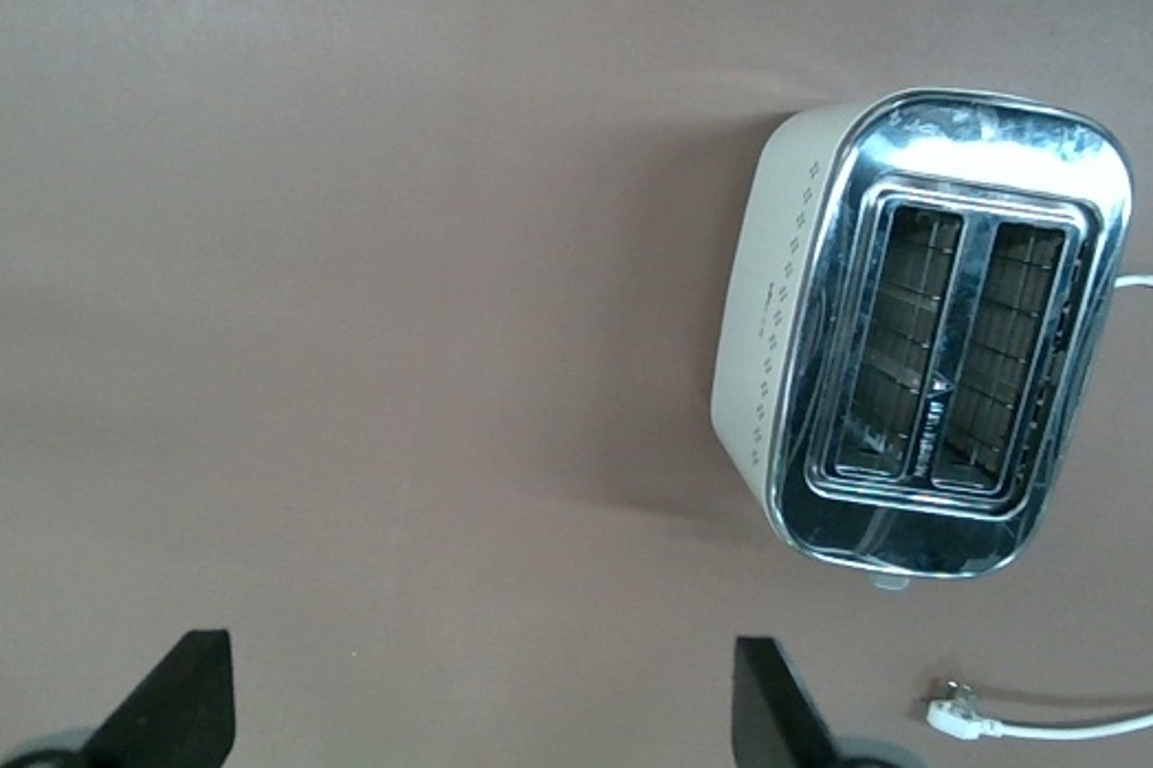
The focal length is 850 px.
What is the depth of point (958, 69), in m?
0.57
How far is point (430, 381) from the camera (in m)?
0.61
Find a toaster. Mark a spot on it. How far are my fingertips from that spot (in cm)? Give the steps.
Where the fingertips would meet: at (490, 654), depth: about 16.4 cm
Toaster: at (929, 247), depth: about 44.2 cm
Ahead = object depth - fingertip depth = 44.2 - 16.4 = 27.8 cm
Right of the fingertips: about 21.0 cm
Down from the fingertips: about -11.0 cm
Distance = sqrt(ahead^2 + right^2 + down^2) = sqrt(27.8^2 + 21.0^2 + (-11.0)^2) = 36.5 cm
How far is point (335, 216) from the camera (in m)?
0.59
